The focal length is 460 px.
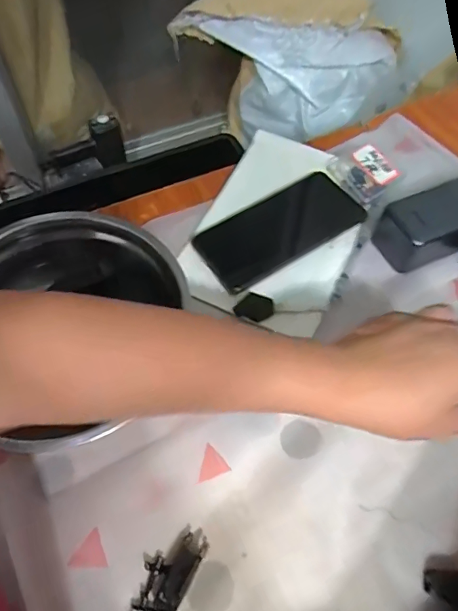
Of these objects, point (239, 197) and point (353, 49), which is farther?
point (353, 49)

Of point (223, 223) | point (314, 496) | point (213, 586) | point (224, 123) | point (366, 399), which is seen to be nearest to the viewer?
point (366, 399)

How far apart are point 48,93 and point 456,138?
884 millimetres

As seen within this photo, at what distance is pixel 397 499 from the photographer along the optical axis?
0.352 metres

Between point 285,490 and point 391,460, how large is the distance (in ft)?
0.281

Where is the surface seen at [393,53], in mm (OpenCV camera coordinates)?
(357, -546, 1022)

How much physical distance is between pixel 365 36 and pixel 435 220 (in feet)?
2.418

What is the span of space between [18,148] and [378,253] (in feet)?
4.232

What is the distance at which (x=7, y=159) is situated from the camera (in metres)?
1.408

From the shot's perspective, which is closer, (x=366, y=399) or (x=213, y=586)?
(x=366, y=399)

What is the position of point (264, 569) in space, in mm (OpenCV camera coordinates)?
(25, 183, 326)

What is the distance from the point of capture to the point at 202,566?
0.326 metres

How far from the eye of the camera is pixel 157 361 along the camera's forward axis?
249 mm

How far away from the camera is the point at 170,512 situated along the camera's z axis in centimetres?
33.7

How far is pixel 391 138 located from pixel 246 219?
206mm

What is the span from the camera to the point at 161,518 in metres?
0.334

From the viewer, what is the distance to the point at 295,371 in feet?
0.844

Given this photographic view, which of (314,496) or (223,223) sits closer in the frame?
(314,496)

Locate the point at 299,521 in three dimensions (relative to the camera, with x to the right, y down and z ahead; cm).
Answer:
(5.1, 15.7, 34.3)

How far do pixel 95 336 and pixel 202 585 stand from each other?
0.652ft

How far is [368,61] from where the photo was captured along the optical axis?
3.266 feet

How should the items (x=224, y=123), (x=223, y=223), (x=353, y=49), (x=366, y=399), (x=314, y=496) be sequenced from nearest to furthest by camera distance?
(x=366, y=399)
(x=314, y=496)
(x=223, y=223)
(x=353, y=49)
(x=224, y=123)

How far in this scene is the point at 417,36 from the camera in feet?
4.140
